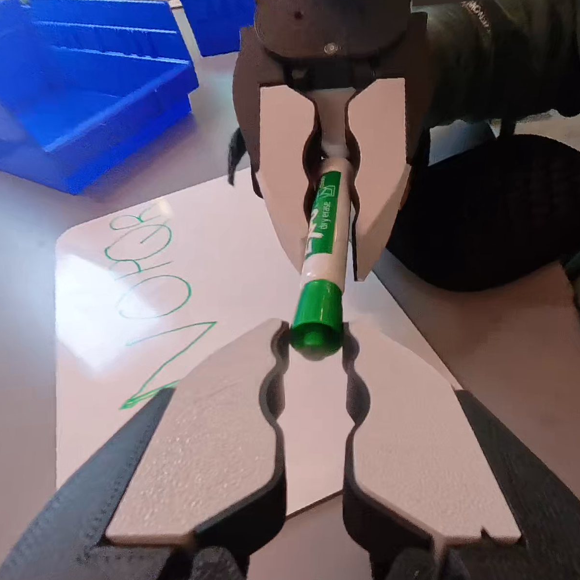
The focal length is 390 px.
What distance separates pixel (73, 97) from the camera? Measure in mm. 619 millimeters
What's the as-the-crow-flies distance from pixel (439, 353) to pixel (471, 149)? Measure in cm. 20.1 centimeters
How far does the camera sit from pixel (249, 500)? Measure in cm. 6.4 centimeters
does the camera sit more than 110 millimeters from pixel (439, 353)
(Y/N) Y
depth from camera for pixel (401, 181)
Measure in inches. 7.3 inches
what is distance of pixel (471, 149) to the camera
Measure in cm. 34.3 centimeters
